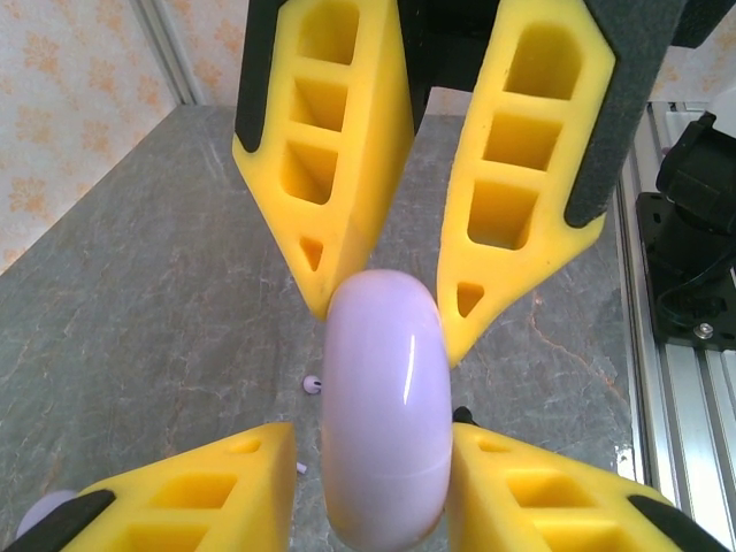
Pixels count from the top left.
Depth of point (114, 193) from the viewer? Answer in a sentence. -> The distance between the lens and point (114, 193) is 0.646 m.
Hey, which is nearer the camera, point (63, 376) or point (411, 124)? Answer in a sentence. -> Point (63, 376) and point (411, 124) differ in depth, and the closer of them is point (411, 124).
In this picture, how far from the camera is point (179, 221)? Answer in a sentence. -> From the lens, point (179, 221) is about 0.585 m away.
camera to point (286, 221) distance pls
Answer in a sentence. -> In camera coordinates, point (286, 221) has a depth of 0.085 m.
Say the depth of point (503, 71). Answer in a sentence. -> In camera coordinates, point (503, 71) has a depth of 0.071 m.
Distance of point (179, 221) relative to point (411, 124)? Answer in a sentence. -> The distance separating point (411, 124) and point (179, 221) is roughly 0.529 m.
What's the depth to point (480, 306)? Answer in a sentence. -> In this image, the depth of point (480, 306) is roughly 0.080 m.
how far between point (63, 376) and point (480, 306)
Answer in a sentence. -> Measured in 3D, the distance from point (63, 376) to point (480, 306) is 0.491 m.
